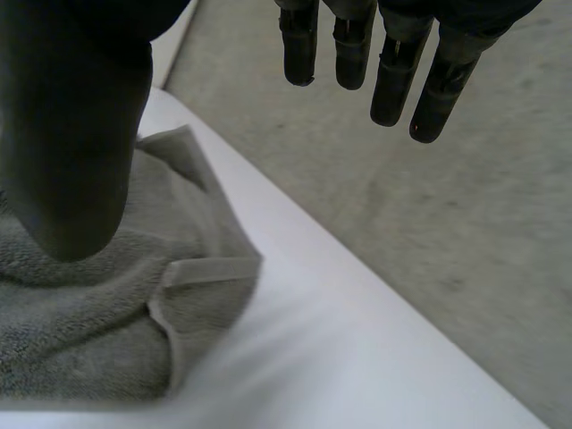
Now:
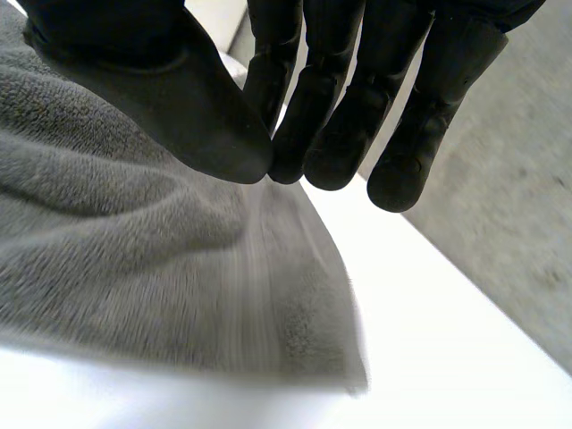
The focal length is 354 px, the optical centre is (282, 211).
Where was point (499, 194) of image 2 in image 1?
[410, 216]
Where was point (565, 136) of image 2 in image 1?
[453, 168]
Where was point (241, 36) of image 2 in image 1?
[176, 73]
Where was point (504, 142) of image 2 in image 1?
[410, 173]
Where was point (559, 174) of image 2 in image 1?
[452, 198]
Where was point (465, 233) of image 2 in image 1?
[386, 250]
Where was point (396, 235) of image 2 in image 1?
[329, 258]
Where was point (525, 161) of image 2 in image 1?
[427, 188]
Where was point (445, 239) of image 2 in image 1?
[371, 257]
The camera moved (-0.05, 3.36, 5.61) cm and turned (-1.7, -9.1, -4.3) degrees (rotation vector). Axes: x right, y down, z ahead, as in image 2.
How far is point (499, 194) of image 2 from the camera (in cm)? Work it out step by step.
Same point in image 1: (410, 216)
Lens distortion: small
Without the rotation = (410, 216) rotated by (1.7, 9.1, 4.3) degrees = (478, 218)
Disparity in y = 218 - 194 = 24 px
Pixels from centre = 218 - 211 = 7 px
Depth = (focal length * move down - pixels from centre * move ahead) / disparity = (354 * 3.36 - 7 * 5.61) / 24 = (1189.44 - 39.27) / 24 = 1150.17 / 24 = 47.9 cm
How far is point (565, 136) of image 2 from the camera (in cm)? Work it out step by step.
Same point in image 1: (453, 168)
Lens distortion: small
Without the rotation = (453, 168) rotated by (1.7, 9.1, 4.3) degrees = (533, 169)
Disparity in y = 169 - 136 = 33 px
Pixels from centre = 169 - 211 = -42 px
Depth = (focal length * move down - pixels from centre * move ahead) / disparity = (354 * 3.36 - (-42) * 5.61) / 33 = (1189.44 - (-235.62)) / 33 = 1425.06 / 33 = 43.2 cm
